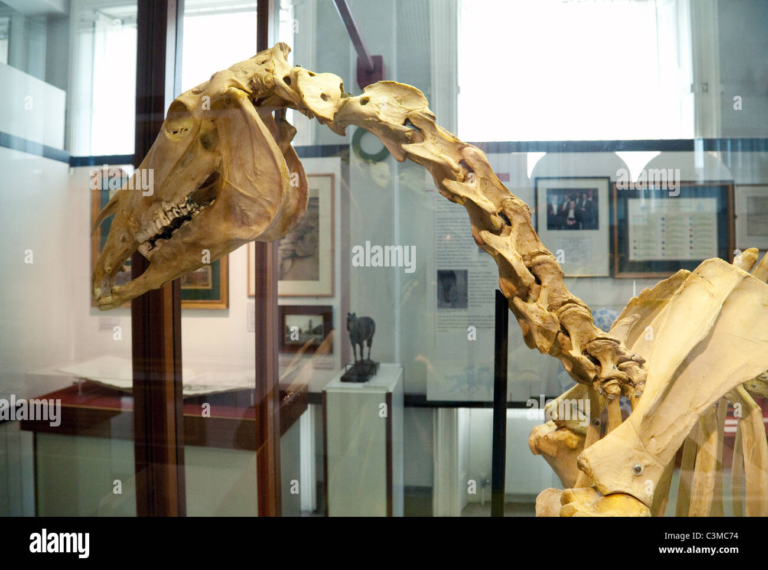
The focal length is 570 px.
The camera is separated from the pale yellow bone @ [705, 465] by 4.6 feet.
